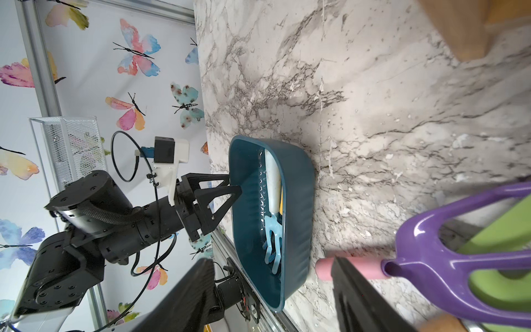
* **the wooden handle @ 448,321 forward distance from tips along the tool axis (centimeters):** 2.0
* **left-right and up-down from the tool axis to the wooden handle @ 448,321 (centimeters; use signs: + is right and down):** [14.0, 8.2]
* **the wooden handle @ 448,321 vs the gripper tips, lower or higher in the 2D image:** lower
